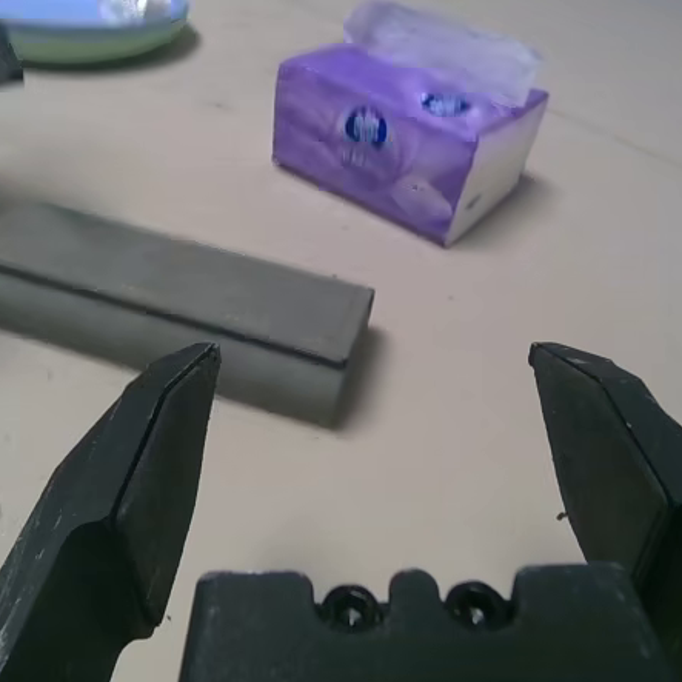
In the real world, the longest dimension of the box at (416, 148) is about 0.14 m.
To fit around the box at (416, 148), the fingers should spread 0.08 m.
The range from the camera to the box at (416, 148) is 0.29 m.
